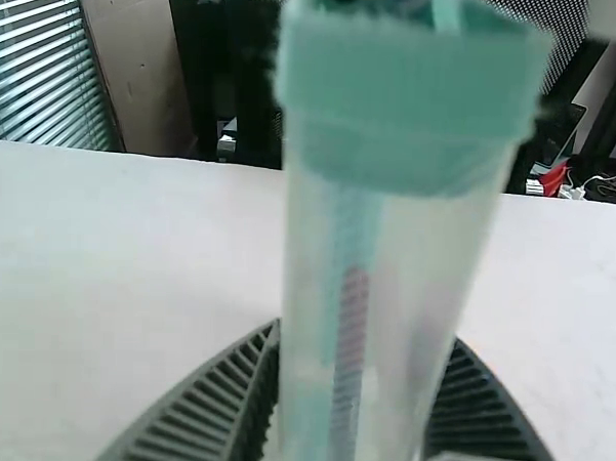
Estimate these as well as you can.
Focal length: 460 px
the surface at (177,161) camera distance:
46 cm
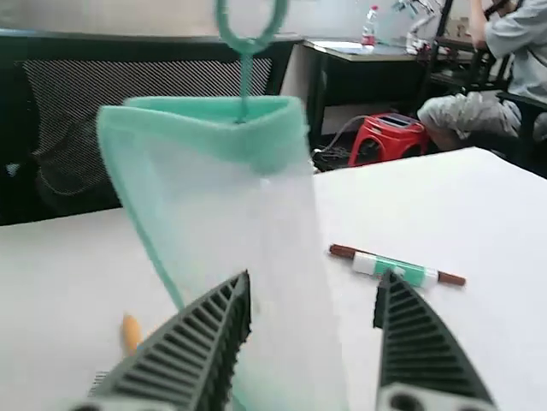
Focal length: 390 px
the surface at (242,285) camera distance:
12 cm
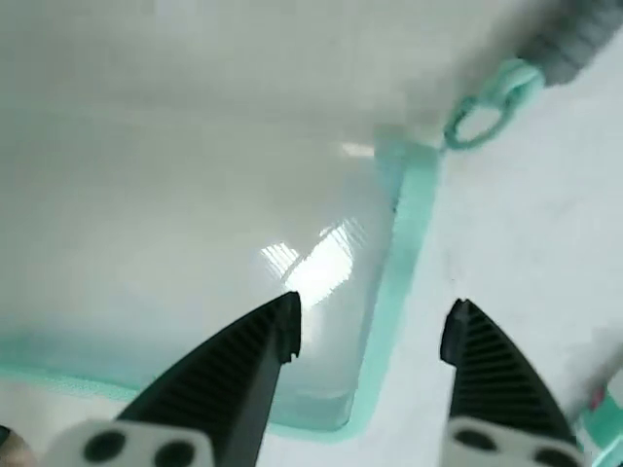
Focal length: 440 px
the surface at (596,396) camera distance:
18 cm
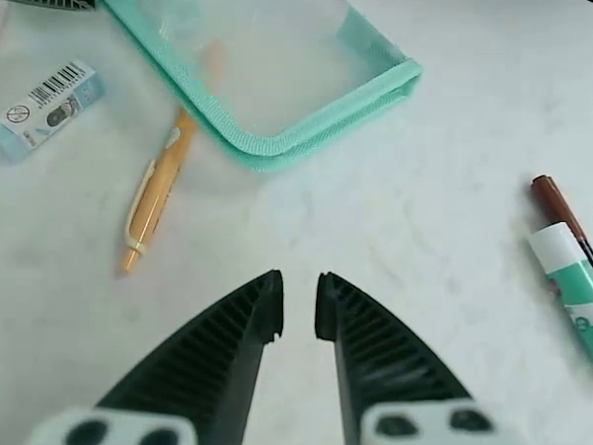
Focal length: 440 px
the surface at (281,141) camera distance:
23 cm
